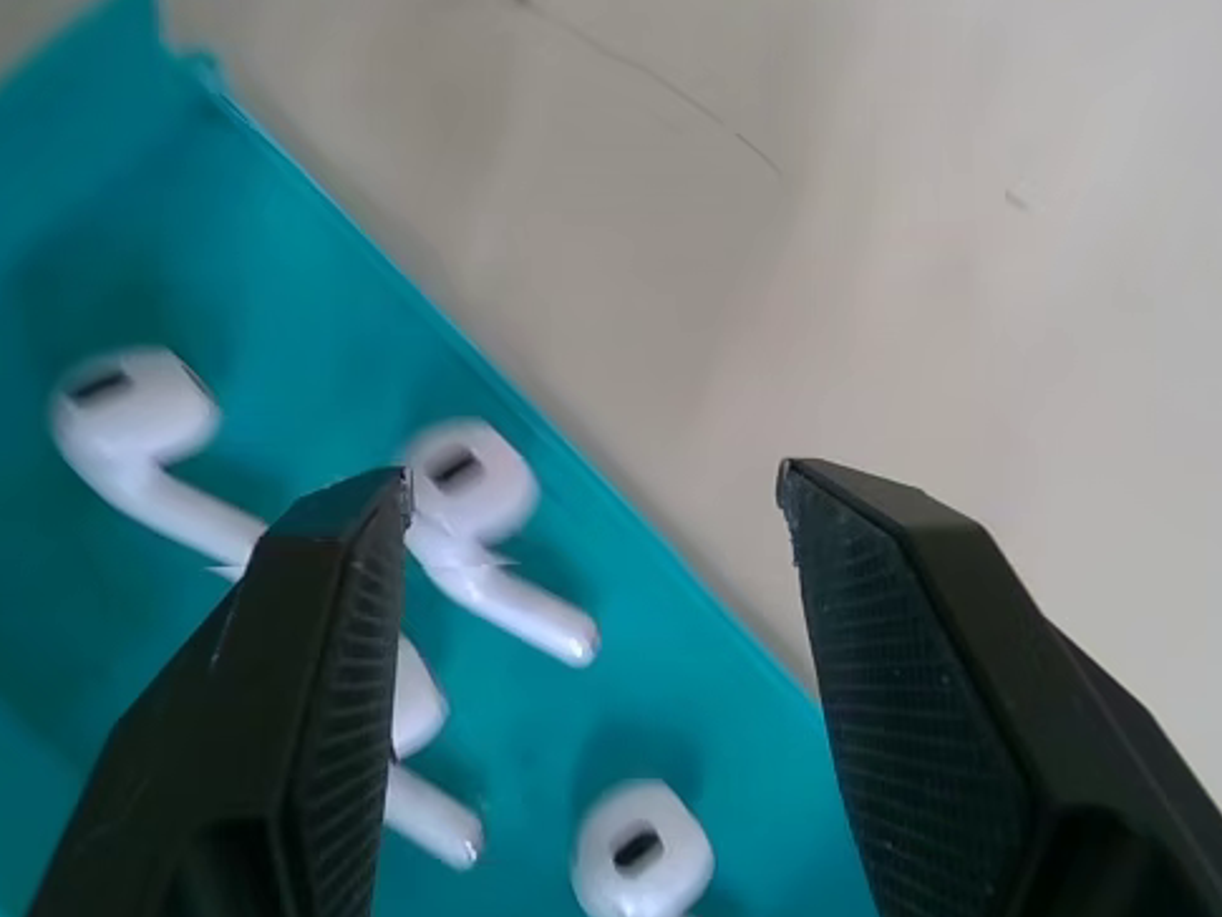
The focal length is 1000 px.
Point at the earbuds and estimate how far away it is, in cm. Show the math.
Location: (464, 560)
Edge pixels: (439, 427), (524, 640)
Apparent size = √((524 - 439)² + (640 - 427)²) = 229 px
Real size ≈ 3.1 cm
Distance = focal length × real size / apparent size = 1000 × 3.1 / 229 = 13.5 cm
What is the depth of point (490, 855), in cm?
13.9
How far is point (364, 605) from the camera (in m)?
0.078
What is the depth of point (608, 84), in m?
0.156
